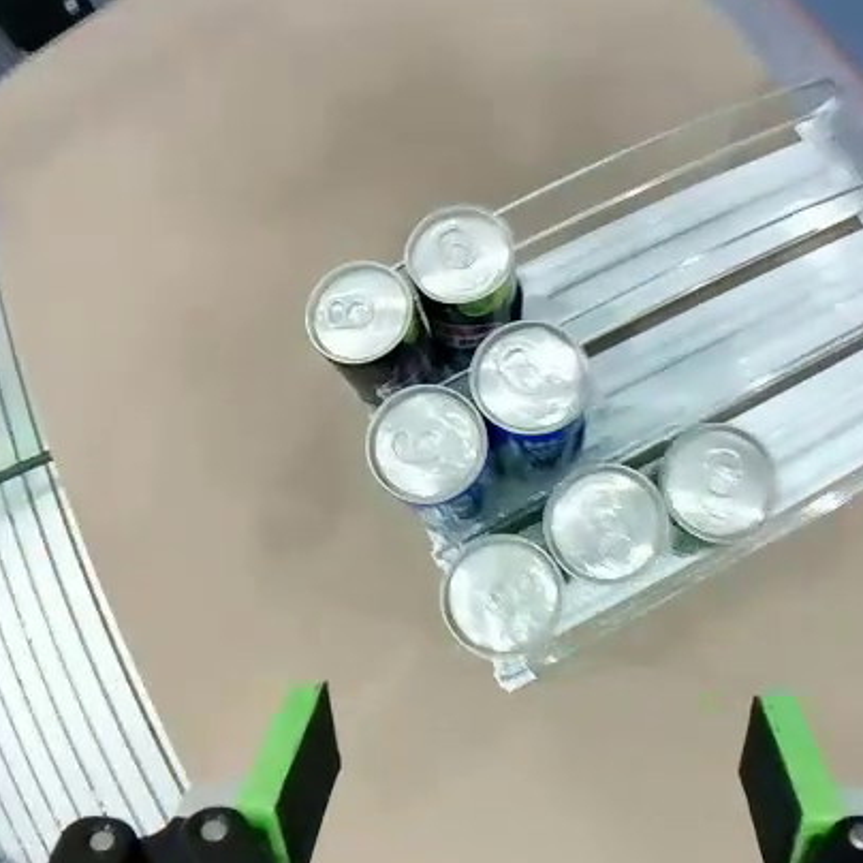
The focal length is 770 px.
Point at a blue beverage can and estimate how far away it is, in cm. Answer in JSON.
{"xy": [530, 372], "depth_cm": 32.9}
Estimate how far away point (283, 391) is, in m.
0.477
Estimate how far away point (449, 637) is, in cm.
45.5
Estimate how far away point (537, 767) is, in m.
0.443
